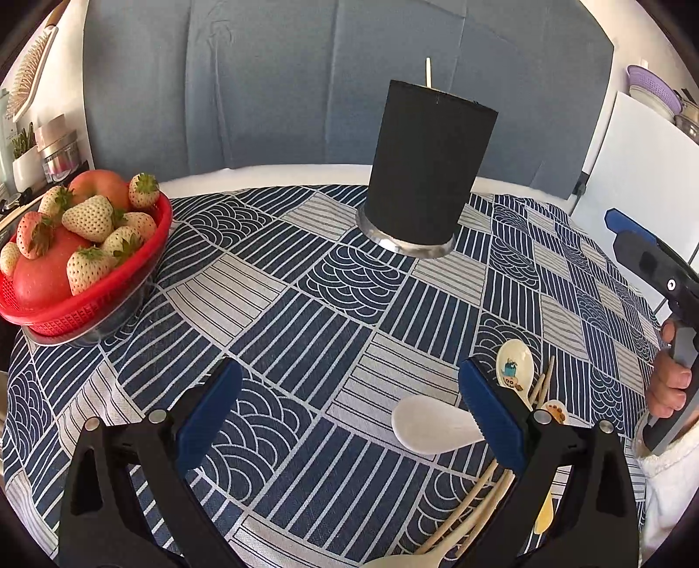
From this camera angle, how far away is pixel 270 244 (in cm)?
24.5

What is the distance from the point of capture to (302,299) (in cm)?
20.2

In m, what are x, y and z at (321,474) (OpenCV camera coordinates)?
(-0.015, 0.102, 0.117)

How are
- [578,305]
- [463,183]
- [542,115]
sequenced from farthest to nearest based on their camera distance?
1. [542,115]
2. [578,305]
3. [463,183]

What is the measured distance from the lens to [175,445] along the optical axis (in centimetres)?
5.4

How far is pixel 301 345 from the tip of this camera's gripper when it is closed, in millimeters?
55

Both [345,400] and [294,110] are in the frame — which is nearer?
[345,400]

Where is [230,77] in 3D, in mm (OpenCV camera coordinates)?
(-155, -273, 250)

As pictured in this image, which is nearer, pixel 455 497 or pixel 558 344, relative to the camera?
pixel 455 497

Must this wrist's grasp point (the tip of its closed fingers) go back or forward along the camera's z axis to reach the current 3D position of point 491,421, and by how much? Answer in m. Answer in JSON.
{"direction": "back", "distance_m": 0.056}

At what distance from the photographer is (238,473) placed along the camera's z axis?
108 millimetres

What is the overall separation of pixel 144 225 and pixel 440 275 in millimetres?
257

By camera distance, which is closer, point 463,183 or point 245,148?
point 463,183

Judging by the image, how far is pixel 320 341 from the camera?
179 millimetres

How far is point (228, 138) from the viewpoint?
0.315 m

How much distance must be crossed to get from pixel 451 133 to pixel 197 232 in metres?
0.253

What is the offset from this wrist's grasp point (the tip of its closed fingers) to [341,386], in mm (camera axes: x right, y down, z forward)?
(-4, 29, 28)

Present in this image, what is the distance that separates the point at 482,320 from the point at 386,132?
189 mm

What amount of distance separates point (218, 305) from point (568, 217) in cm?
73.9

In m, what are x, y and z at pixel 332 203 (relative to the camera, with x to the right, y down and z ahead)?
(-0.019, -0.096, 0.311)

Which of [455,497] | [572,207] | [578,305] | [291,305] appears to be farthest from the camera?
[572,207]

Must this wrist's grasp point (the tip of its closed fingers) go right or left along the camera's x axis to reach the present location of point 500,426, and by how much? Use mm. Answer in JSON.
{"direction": "right", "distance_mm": 50}

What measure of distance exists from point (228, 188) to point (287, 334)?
0.246 m

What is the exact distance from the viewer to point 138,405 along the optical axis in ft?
0.383

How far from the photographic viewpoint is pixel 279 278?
21.5cm

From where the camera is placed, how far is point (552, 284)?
276 mm

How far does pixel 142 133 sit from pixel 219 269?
28.0 cm
